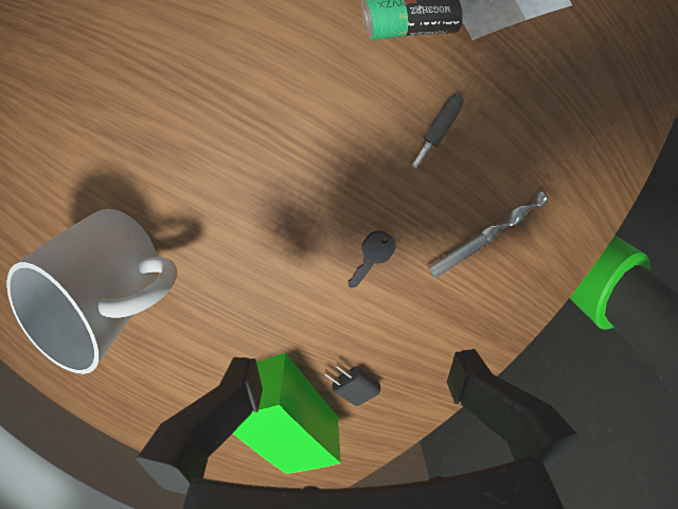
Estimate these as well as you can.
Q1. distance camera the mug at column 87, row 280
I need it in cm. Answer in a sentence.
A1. It's roughly 12.7cm from the lens.

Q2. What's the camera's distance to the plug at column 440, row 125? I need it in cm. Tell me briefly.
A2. Somewhere near 16.2cm.

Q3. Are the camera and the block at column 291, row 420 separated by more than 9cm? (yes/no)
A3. Yes.

